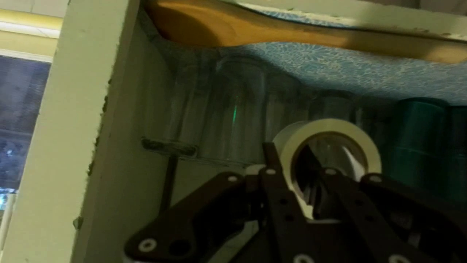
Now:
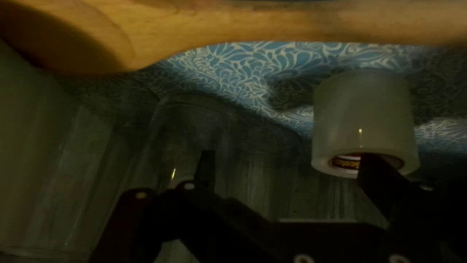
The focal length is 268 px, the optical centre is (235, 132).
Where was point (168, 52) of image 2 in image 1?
[252, 42]
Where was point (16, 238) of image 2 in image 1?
[156, 135]
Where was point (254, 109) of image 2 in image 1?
[279, 67]
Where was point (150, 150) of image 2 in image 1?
[217, 89]
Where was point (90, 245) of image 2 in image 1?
[190, 140]
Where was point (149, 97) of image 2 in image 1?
[214, 54]
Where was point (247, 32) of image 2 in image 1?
[298, 39]
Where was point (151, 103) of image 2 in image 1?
[214, 57]
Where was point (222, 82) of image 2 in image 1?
[267, 52]
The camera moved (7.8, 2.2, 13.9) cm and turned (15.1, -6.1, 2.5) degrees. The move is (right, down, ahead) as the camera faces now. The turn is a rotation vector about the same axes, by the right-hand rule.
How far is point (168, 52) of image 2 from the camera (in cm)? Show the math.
In image 1: (252, 42)
Lens distortion: small
Without the rotation = (252, 42) rotated by (-15.1, 6.1, -2.5) degrees = (277, 114)
Shift in x = 277 − 168 = 109 px
Pixels from centre = 277 − 235 = 42 px
Depth = (focal length × move right − pixels from centre × move ahead) / shift = (268 × 7.8 − 42 × 13.9) / 109 = (2090.4 − 583.8) / 109 = 1506.6 / 109 = 13.8 cm
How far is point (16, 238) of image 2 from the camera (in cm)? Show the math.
In image 1: (156, 135)
Lens distortion: small
Without the rotation = (156, 135) rotated by (-15.1, 6.1, -2.5) degrees = (186, 210)
Shift in x = 186 − 16 = 170 px
Pixels from centre = 186 − 235 = -49 px
Depth = (focal length × move right − pixels from centre × move ahead) / shift = (268 × 7.8 − (-49) × 13.9) / 170 = (2090.4 − (-681.1)) / 170 = 2771.5 / 170 = 16.3 cm
